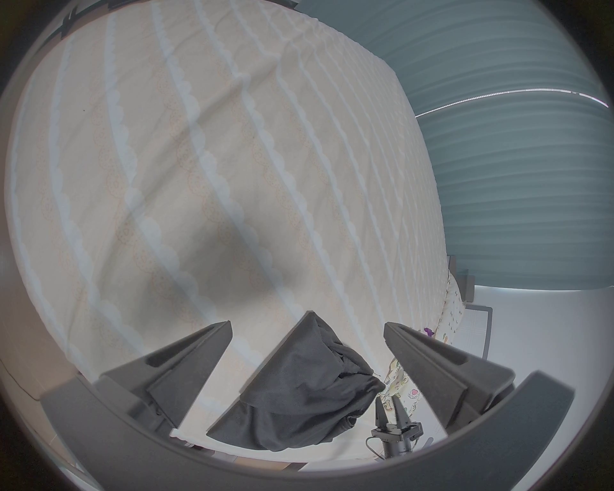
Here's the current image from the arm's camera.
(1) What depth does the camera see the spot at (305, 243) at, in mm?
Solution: 210 millimeters.
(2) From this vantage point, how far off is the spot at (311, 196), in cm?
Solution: 21.5 centimeters.
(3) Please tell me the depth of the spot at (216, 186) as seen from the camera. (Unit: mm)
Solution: 144 millimeters.
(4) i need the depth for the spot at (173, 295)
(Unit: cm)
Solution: 12.0 centimeters.
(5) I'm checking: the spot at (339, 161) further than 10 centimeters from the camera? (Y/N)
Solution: Y.
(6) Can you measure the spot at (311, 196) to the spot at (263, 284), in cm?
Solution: 12.6 centimeters.
